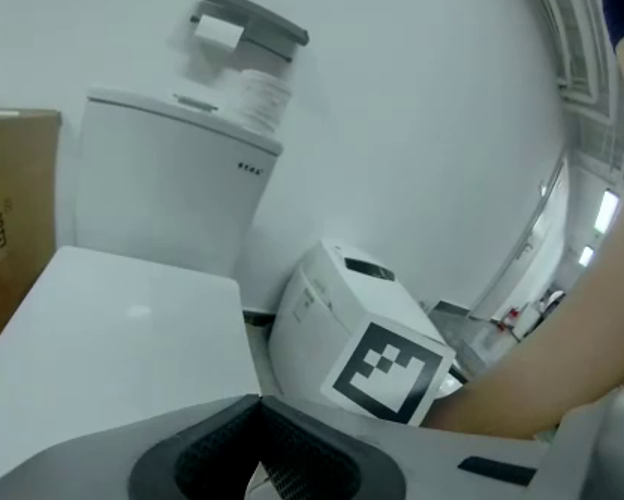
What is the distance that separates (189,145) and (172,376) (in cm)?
36.1

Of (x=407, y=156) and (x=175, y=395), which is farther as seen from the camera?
(x=407, y=156)

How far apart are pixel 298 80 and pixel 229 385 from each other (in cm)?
76.8

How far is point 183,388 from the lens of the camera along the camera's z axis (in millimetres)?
215

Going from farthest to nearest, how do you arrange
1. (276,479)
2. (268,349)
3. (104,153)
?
(268,349) → (104,153) → (276,479)

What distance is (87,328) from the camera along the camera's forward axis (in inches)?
7.44

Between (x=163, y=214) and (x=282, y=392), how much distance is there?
0.727 meters

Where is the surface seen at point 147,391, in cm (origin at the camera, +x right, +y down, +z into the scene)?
(-18.6, 16.4, 18.4)

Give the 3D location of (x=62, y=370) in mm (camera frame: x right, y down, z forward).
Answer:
(-274, 129, 132)

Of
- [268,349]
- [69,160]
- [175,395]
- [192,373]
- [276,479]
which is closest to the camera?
[276,479]

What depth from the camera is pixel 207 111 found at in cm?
35.5

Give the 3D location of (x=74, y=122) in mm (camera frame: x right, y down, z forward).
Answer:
(-584, -378, 361)

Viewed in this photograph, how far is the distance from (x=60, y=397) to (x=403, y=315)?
0.780m

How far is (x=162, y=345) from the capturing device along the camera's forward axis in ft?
0.800

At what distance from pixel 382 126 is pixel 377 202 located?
0.939ft

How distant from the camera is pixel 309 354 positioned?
2.199 ft

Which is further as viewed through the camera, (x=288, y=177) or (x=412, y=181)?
(x=412, y=181)

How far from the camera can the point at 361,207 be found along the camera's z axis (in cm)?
90.7

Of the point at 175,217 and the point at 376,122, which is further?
the point at 376,122

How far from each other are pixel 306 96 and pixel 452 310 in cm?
191.8

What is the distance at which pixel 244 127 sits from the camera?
36.4 cm

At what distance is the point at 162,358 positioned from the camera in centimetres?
22.9

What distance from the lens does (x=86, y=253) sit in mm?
272
